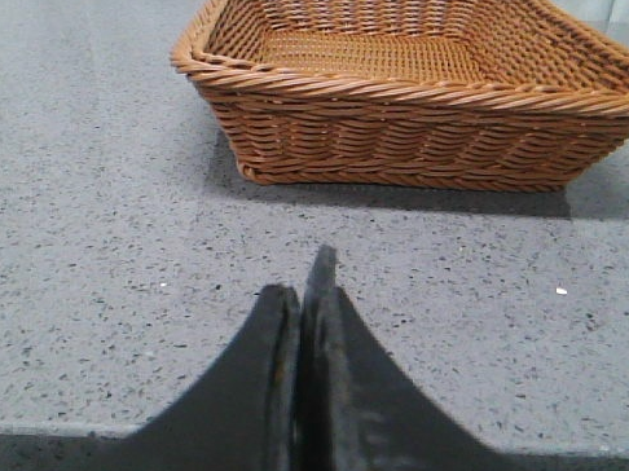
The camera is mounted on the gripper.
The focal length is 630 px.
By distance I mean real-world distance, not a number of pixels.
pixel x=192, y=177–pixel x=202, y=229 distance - 0.051 metres
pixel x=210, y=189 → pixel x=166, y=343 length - 0.113 metres
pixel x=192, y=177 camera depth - 0.325 metres
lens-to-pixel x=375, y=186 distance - 0.329 metres
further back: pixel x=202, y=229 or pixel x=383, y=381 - pixel x=202, y=229
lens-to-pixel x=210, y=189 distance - 0.315 metres
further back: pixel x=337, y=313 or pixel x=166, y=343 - pixel x=166, y=343
